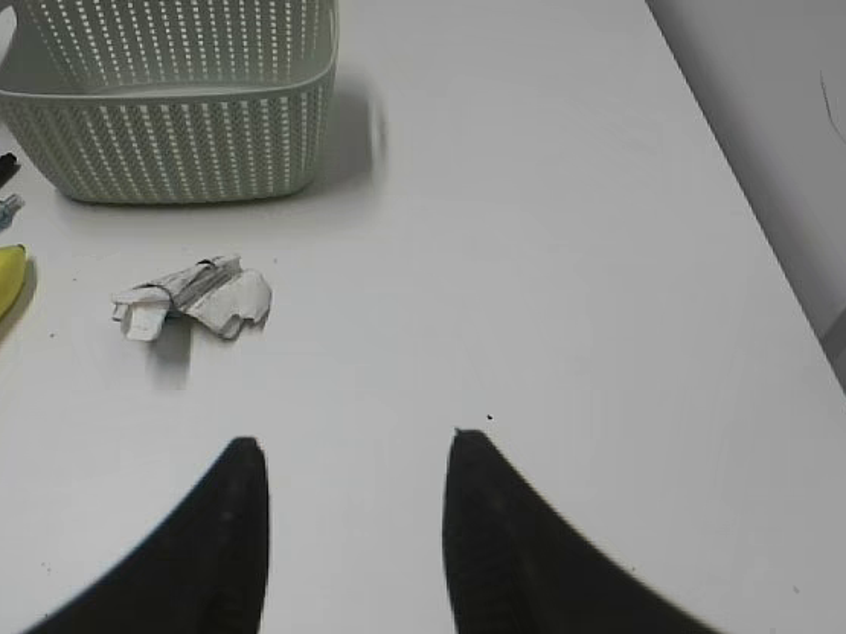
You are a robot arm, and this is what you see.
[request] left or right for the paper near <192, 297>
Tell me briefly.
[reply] Left, I think.
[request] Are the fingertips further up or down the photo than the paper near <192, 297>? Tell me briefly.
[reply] The fingertips are further down in the photo.
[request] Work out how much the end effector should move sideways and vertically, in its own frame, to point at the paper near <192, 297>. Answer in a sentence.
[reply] Move the gripper 8.8 cm left and 7.9 cm down.
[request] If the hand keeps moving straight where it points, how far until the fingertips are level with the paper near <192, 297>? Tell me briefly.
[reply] 29.5 cm along the approach axis.
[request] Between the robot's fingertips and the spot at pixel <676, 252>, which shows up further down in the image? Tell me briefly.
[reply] The robot's fingertips are further down in the image.
